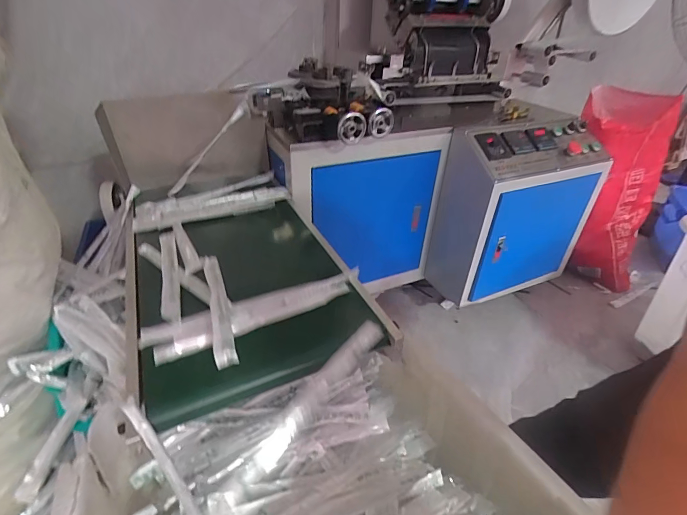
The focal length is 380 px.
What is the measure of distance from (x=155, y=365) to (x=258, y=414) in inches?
6.78

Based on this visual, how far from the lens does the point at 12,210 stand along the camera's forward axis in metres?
0.559

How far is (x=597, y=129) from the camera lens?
104.0 cm

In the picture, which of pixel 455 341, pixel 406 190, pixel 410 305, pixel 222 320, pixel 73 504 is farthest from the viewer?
pixel 410 305

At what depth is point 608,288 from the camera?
1.331 m

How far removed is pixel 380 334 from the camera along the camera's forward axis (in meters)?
0.524

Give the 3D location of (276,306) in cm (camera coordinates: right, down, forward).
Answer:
(-10.0, 7.3, 56.2)

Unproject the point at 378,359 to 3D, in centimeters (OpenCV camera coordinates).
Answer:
(6.1, 17.9, 66.0)

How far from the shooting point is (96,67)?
1018 mm

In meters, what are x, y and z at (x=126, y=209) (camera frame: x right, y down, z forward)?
(-0.461, -0.102, 0.800)

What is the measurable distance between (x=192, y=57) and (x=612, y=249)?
1.491 metres

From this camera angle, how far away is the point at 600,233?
4.139ft

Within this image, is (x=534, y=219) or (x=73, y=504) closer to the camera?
(x=73, y=504)

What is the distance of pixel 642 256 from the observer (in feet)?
5.202

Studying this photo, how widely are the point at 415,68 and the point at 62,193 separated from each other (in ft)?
3.498

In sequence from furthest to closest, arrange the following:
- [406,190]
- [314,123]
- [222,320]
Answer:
[406,190]
[314,123]
[222,320]

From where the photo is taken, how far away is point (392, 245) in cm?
111.1

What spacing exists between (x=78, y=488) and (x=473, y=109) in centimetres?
118.3

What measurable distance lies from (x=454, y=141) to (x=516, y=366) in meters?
0.649

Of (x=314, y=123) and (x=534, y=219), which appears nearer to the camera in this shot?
(x=314, y=123)

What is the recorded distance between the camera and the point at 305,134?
835 millimetres

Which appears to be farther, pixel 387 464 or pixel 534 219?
pixel 534 219

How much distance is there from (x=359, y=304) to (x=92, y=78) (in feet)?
3.377
